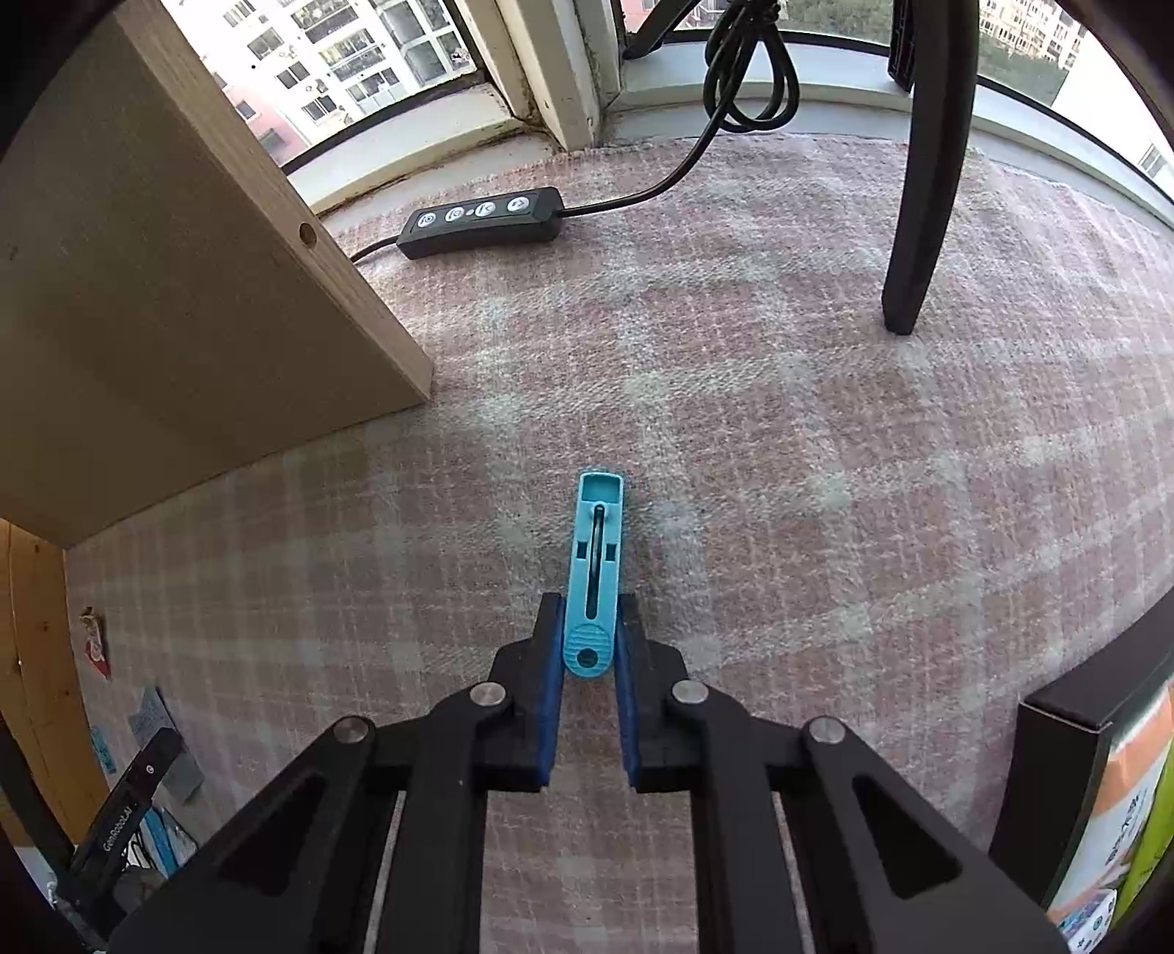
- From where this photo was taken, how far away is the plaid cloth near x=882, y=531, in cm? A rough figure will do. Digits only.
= 12
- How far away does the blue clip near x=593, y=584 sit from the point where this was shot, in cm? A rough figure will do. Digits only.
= 12
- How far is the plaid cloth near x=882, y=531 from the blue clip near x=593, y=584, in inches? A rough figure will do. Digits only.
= 3
